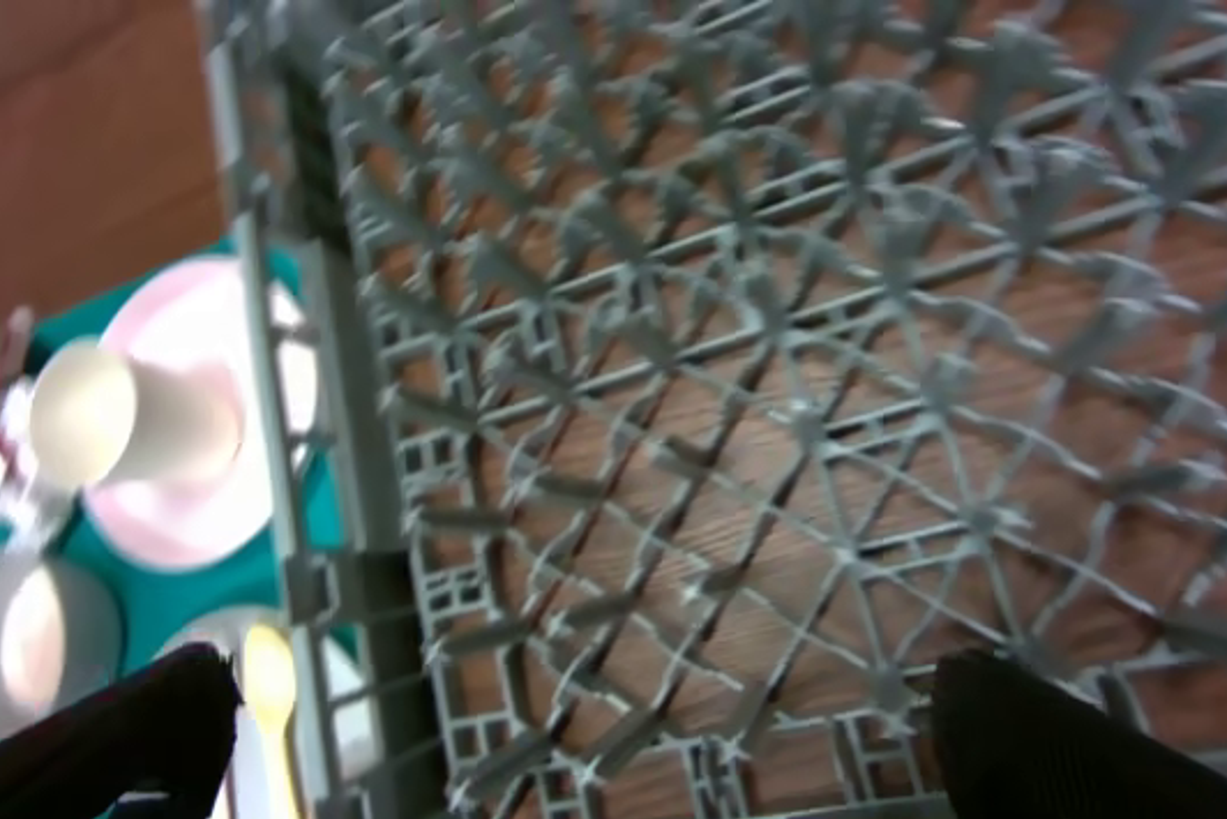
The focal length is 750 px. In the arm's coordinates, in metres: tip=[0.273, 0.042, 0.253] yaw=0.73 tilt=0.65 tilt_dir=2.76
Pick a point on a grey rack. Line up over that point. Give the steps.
Grey rack: pixel (773, 347)
Going straight down, the gripper lands at: (765, 571)
Error right in the picture ≈ 0.006 m
Error up in the picture ≈ 0.100 m
Picture right, in the arm's axes = (cos(yaw), sin(yaw)) = (cos(0.73), sin(0.73)) = (0.745, 0.667)
Picture up, in the arm's axes = (-sin(yaw), cos(yaw)) = (-0.667, 0.745)
Move = error right × picture right + error up × picture up = 0.006 × (0.745, 0.667) + 0.100 × (-0.667, 0.745) = (-0.062, 0.079) m
New position = tip + move = (0.273, 0.042) + (-0.062, 0.079) = (0.211, 0.121) m
Length of the move = √((-0.062)² + 0.079²) = 0.100 m
Lined up already (within 0.02 m)? 0.100 ≥ 0.02, so no
